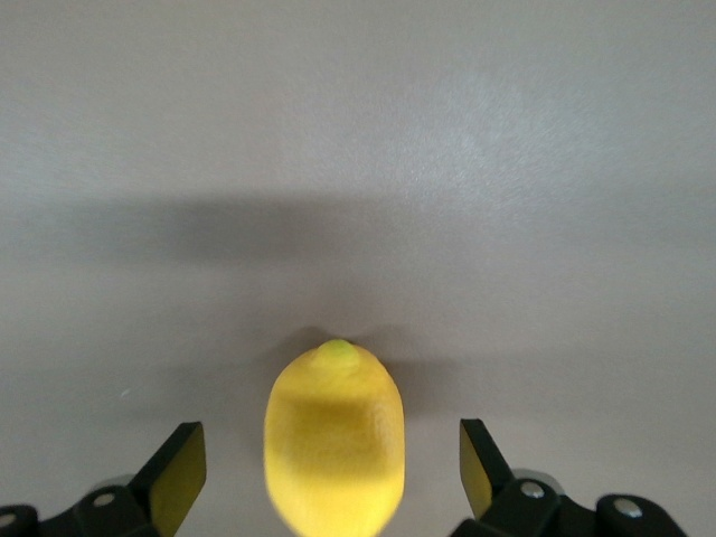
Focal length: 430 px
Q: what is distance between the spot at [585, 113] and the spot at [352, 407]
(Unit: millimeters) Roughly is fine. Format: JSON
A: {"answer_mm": 162}
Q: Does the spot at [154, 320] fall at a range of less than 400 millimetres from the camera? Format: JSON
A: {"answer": true}
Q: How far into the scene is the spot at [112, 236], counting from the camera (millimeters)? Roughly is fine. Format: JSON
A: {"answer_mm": 202}
